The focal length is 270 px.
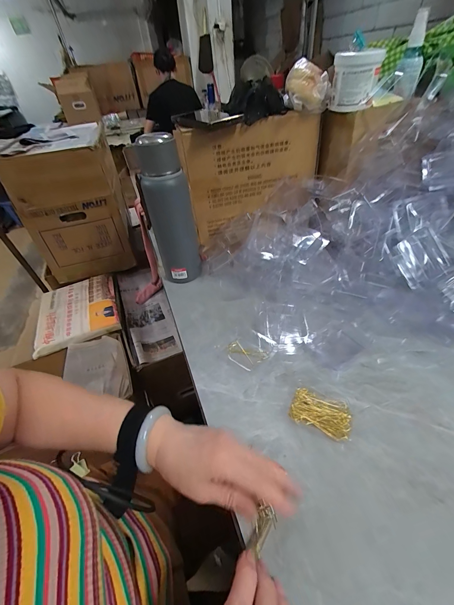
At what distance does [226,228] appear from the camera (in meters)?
0.64

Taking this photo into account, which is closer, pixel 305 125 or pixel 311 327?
pixel 311 327

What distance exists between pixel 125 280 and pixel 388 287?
3.528ft

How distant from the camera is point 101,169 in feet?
3.09

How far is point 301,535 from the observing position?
268 millimetres

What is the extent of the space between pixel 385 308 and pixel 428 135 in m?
0.32

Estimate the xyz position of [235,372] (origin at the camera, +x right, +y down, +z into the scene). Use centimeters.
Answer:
(1.2, 10.7, 41.6)

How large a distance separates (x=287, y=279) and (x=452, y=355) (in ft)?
0.91

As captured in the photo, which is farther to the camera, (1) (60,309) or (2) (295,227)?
(1) (60,309)

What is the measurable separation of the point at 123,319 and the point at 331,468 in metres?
0.91

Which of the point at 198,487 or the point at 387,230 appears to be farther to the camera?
the point at 387,230

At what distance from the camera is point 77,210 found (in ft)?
3.29

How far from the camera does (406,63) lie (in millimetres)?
487

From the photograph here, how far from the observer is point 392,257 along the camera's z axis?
18.27 inches

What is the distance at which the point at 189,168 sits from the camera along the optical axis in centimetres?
54.1

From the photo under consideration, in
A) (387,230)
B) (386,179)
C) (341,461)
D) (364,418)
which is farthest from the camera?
(386,179)

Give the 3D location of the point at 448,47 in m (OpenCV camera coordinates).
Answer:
(0.402, -0.464, 0.495)

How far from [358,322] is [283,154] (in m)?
0.37

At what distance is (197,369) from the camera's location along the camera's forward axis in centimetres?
42.9

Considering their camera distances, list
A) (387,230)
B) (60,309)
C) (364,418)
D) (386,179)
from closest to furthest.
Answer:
(364,418), (387,230), (386,179), (60,309)

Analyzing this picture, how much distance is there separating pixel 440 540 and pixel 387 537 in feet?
0.16

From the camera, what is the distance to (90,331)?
3.083ft

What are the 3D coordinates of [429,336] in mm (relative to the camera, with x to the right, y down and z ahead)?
(319, 53, 428)
